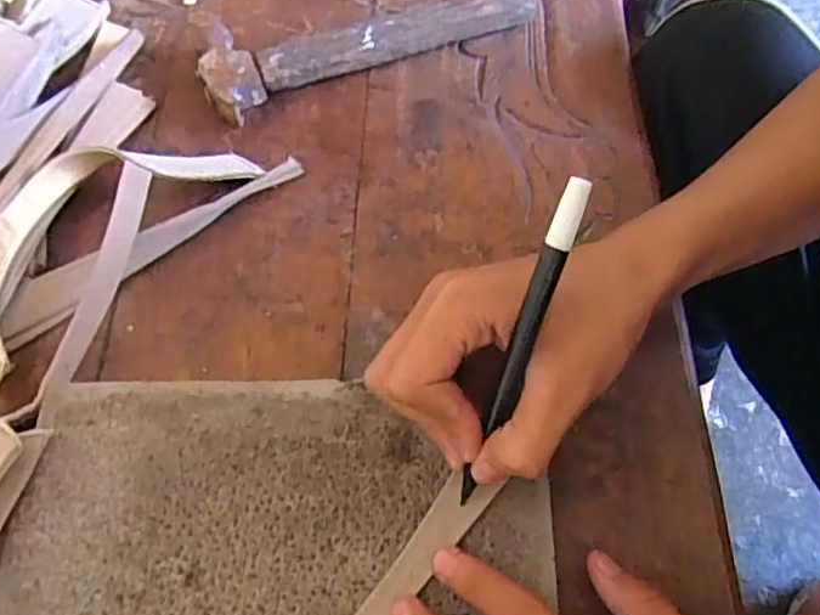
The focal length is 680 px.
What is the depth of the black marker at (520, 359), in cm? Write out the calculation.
Edge pixels: (582, 178), (465, 504)
Physical size across the view ≈ 12.8 cm
Size in the image = sqrt((582 - 465)^2 + (504 - 178)^2) = 346 px
Depth = focal length * physical size / size in the image = 680 * 12.8 / 346 = 25.2 cm
